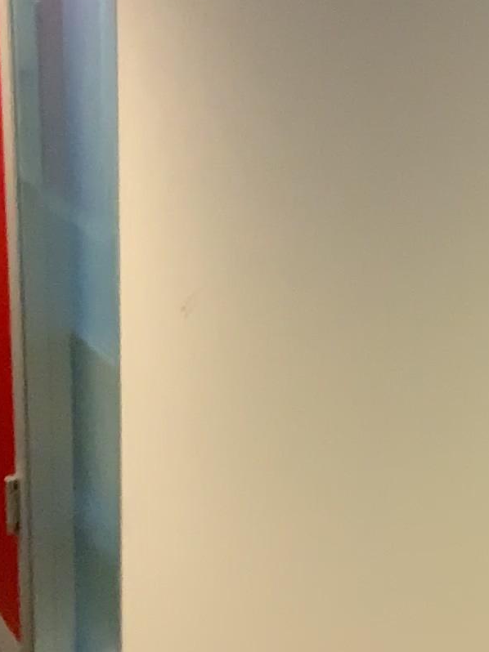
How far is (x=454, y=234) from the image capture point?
1.21 m

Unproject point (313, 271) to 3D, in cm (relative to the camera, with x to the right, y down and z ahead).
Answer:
(8, -6, 145)

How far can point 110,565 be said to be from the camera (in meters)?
2.45

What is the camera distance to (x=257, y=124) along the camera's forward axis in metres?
1.52

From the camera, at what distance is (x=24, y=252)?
2.47 meters

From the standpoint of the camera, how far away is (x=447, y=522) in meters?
1.28

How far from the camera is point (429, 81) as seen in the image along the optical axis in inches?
47.8

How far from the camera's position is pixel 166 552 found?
6.41ft

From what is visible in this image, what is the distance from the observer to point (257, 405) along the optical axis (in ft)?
5.28

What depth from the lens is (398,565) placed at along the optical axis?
1376mm
